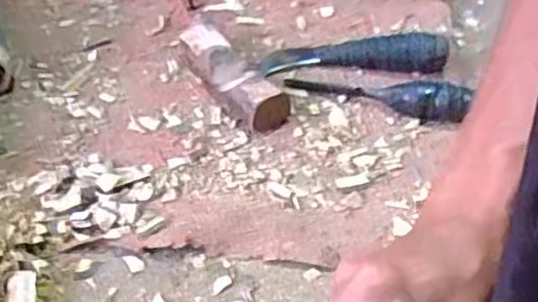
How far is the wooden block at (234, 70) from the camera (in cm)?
70.7
